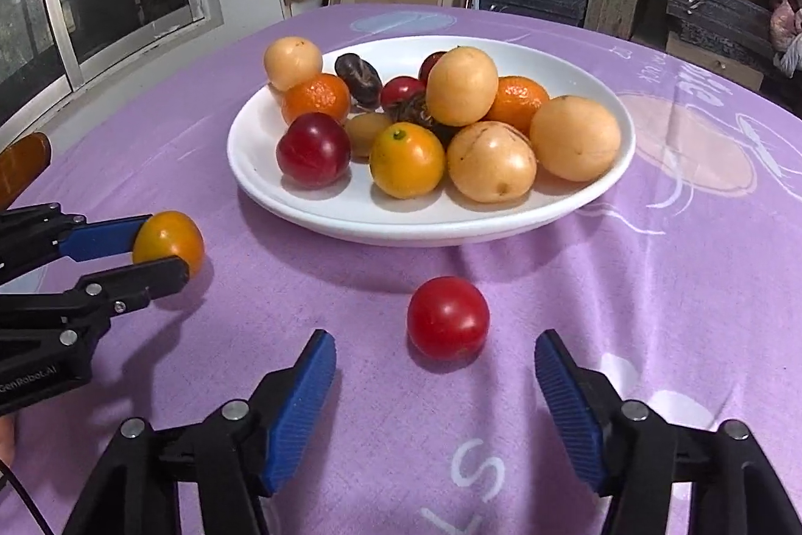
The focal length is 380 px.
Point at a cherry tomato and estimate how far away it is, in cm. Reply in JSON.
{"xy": [447, 318], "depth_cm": 12.8}
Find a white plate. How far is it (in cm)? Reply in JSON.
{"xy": [353, 208], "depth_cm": 19.1}
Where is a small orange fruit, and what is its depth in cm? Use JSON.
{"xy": [326, 93], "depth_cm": 21.6}
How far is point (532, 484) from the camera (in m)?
0.107
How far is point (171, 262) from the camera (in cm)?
13.3
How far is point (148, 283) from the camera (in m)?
0.123
